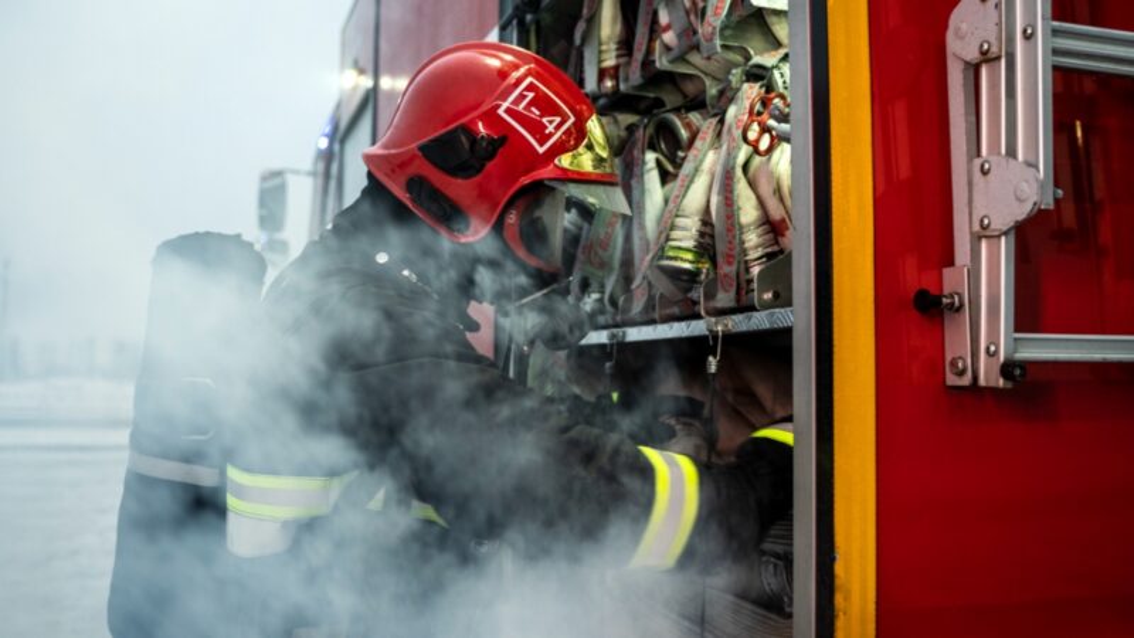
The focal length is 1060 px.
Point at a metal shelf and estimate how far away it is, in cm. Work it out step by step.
Position in the image: (695, 328)
Endpoints: (579, 342), (791, 316)
Apparent span = √((791 − 579)² + (342 − 316)²) = 214 px
Actual span ≈ 30.7 cm
Depth = focal length × actual span / apparent span = 1060 × 30.7 / 214 = 152.1 cm
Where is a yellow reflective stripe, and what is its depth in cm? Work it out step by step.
Position in the image: (668, 509)
Endpoints: (658, 567), (678, 454)
Apparent span = √((678 − 658)² + (567 − 454)²) = 115 px
Actual span ≈ 13.0 cm
Depth = focal length × actual span / apparent span = 1060 × 13.0 / 115 = 119.8 cm
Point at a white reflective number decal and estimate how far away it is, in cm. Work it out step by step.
Position in the image: (536, 114)
Endpoints: (512, 92), (560, 135)
Apparent span = √((560 − 512)² + (135 − 92)²) = 64 px
Actual span ≈ 8.9 cm
Depth = focal length × actual span / apparent span = 1060 × 8.9 / 64 = 147.4 cm
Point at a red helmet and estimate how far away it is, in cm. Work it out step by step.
Position in the image: (491, 141)
Endpoints: (363, 155), (607, 143)
Apparent span = √((607 − 363)² + (155 − 143)²) = 244 px
Actual span ≈ 33.8 cm
Depth = focal length × actual span / apparent span = 1060 × 33.8 / 244 = 146.8 cm
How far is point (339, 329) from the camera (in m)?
1.212
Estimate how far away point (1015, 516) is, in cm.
105.8
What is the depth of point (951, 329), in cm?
102.3
